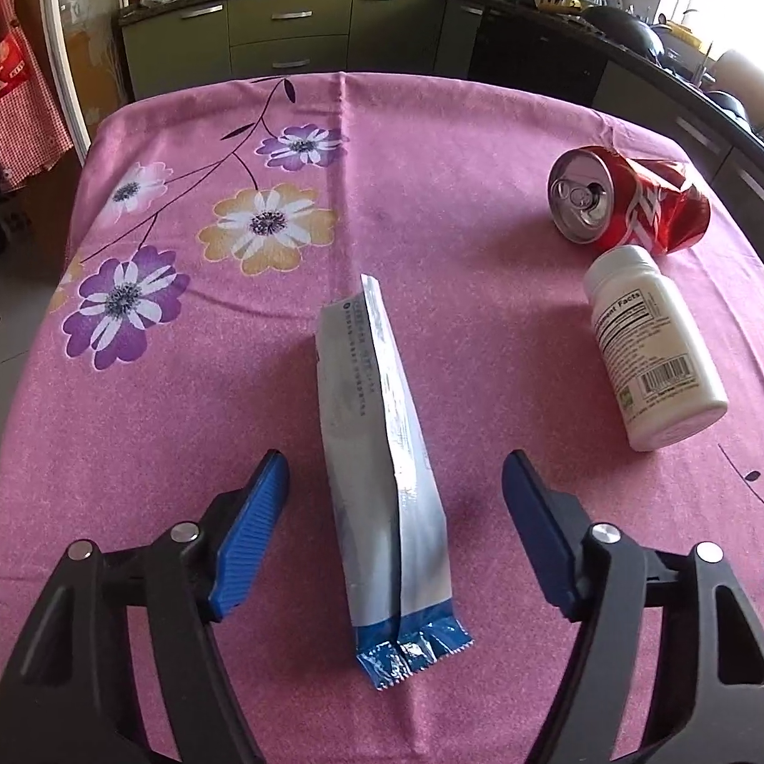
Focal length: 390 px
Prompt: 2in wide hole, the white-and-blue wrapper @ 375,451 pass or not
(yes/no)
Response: yes

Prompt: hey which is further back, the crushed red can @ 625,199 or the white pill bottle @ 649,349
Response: the crushed red can

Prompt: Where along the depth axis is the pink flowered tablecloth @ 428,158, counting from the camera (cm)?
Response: approximately 22.6cm

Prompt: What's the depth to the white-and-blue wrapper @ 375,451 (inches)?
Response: approximately 4.1in

